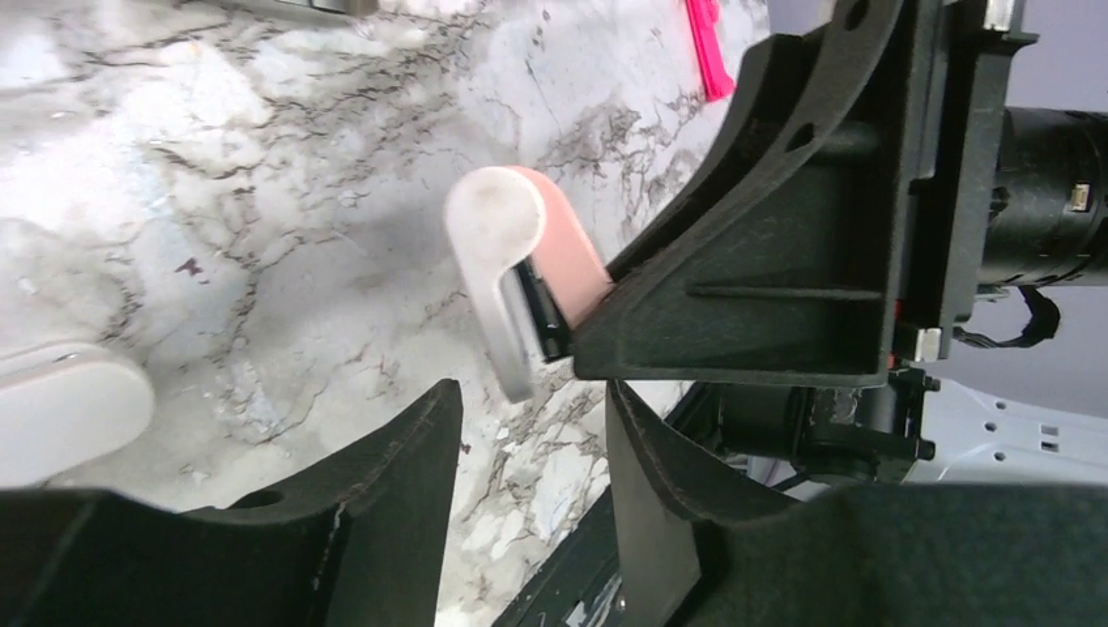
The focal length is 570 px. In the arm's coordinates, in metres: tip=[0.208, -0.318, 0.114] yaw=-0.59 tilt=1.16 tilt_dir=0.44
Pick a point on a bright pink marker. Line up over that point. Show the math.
Bright pink marker: pixel (710, 38)
Spot straight below the gripper: (506, 389)
Error right in the picture ≈ 0.299 m
Error up in the picture ≈ 0.251 m
Picture right, in the arm's axes = (cos(yaw), sin(yaw)) = (cos(-0.59), sin(-0.59)) = (0.831, -0.556)
Picture up, in the arm's axes = (-sin(yaw), cos(yaw)) = (0.556, 0.831)
Move = error right · picture right + error up · picture up = 0.299 · (0.831, -0.556) + 0.251 · (0.556, 0.831) = (0.388, 0.042) m
Target = tip + move = (0.208, -0.318) + (0.388, 0.042) = (0.596, -0.276) m
Distance to move = √(0.388² + 0.042²) = 0.390 m
Lined up before the move (within 0.02 m)? 0.390 ≥ 0.02, so no
